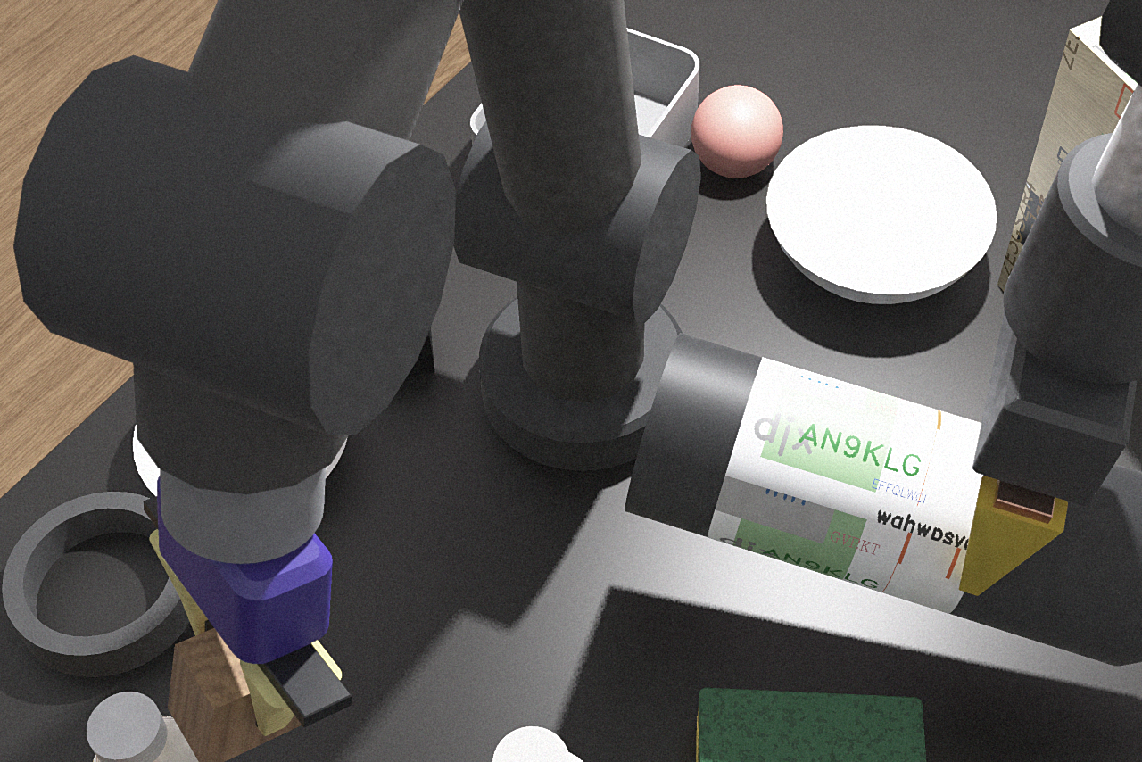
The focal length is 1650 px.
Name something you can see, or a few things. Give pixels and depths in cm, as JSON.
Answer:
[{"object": "bowl", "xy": [881, 213], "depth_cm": 101.0}]

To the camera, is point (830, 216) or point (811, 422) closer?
point (811, 422)

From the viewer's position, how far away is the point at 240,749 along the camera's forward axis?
0.621 m

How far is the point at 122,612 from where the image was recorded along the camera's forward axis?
2.829 feet

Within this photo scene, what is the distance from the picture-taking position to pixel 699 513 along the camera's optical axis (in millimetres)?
743

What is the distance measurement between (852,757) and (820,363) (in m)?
0.262

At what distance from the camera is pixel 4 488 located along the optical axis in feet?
6.439

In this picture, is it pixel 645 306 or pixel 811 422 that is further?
pixel 645 306

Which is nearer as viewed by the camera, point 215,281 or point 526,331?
point 215,281

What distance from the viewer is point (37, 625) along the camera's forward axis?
83.2 centimetres

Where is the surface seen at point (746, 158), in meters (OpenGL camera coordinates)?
(0.107, 0.135, -1.001)

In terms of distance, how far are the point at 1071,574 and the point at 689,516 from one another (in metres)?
0.168

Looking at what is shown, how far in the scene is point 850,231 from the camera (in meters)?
1.003

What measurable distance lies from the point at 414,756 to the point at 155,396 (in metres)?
0.367

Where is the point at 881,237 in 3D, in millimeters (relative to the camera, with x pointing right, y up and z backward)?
(189, 87, -999)

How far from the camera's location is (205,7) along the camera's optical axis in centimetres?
247.1

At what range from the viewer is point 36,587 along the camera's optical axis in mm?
868

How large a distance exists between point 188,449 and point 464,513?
15.81 inches
